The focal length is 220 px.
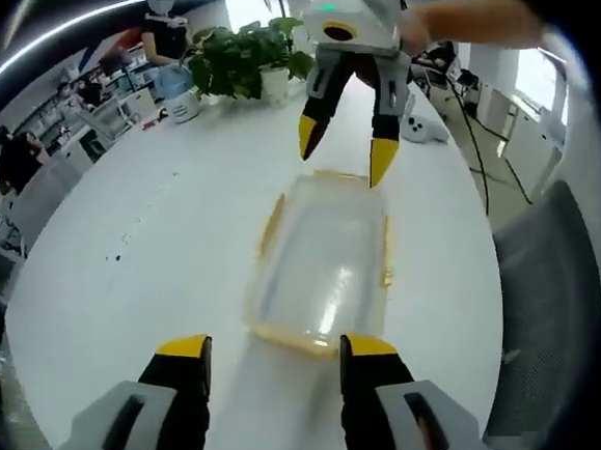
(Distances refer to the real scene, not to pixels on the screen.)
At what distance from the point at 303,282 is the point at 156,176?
0.402 meters

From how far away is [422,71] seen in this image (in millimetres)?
1886

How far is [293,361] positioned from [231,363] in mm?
63

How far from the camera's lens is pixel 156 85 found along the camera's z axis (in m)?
0.491

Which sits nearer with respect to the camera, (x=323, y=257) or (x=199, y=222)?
(x=323, y=257)

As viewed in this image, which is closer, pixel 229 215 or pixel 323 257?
pixel 323 257

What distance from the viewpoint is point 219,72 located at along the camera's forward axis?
1.490 feet

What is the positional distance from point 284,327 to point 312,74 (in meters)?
0.263

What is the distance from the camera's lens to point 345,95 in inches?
23.70

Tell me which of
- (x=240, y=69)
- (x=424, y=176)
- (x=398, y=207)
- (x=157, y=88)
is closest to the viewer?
(x=398, y=207)

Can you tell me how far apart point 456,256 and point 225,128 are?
564 mm

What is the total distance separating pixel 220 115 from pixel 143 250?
47.3 cm

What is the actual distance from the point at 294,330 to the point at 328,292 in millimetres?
55

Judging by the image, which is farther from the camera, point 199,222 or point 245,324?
point 199,222

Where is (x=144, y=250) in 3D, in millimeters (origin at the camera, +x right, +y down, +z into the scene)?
(-242, 38, 280)

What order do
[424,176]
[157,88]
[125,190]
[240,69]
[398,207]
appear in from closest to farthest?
1. [398,207]
2. [424,176]
3. [125,190]
4. [240,69]
5. [157,88]

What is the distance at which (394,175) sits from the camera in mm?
348

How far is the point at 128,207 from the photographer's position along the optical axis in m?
0.351

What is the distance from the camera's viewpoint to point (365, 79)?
0.188m

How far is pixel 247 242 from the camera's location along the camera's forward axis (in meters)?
0.280

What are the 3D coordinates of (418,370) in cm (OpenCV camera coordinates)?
(12.7, 14.8, 16.6)

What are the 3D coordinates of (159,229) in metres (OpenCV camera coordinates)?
(-0.228, 0.005, 0.305)

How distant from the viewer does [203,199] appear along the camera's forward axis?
338mm
